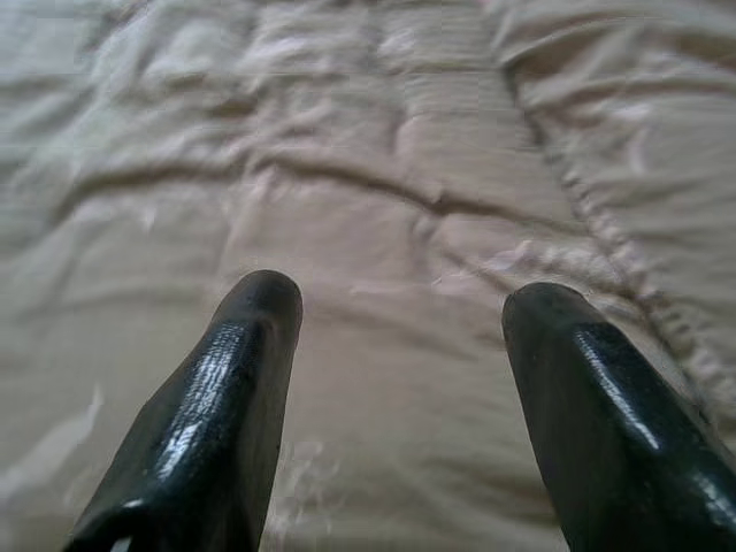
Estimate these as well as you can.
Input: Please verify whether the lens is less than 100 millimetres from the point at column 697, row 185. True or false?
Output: false
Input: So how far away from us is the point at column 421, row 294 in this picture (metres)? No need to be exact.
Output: Estimated at 0.31 metres.
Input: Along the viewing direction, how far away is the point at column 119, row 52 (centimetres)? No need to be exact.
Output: Around 45 centimetres.
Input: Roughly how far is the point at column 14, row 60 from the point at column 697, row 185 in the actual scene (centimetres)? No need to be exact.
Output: They're about 57 centimetres apart.
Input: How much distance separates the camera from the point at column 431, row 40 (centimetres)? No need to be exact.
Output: Looks like 53 centimetres.
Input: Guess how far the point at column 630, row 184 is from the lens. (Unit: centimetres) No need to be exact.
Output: Close to 31 centimetres.
